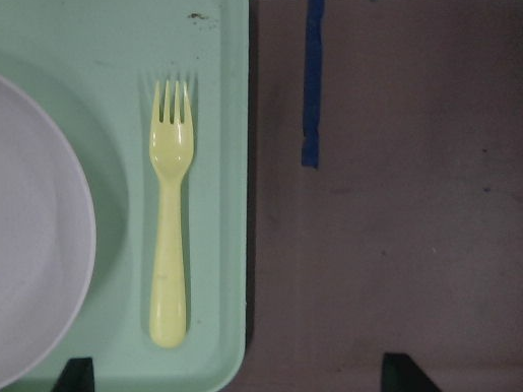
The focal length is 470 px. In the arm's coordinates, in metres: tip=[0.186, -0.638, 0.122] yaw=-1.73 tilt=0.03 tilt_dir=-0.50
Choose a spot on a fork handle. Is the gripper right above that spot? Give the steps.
Fork handle: at (168, 292)
Spot straight below the gripper: (218, 279)
Gap right in the picture ≈ -0.030 m
Gap up in the picture ≈ -0.006 m
Picture right, in the arm's axes = (cos(yaw), sin(yaw)) = (cos(-1.73), sin(-1.73)) = (-0.159, -0.987)
Picture up, in the arm's axes = (-sin(yaw), cos(yaw)) = (0.987, -0.159)
Move = gap right * picture right + gap up * picture up = -0.030 * (-0.159, -0.987) + (-0.006) * (0.987, -0.159) = (-0.001, 0.031) m
Target = tip + move = (0.186, -0.638) + (-0.001, 0.031) = (0.185, -0.607) m
Length of the move = sqrt((-0.001)^2 + 0.031^2) = 0.031 m
Lined up (within 0.02 m)? 0.031 >= 0.02, so no
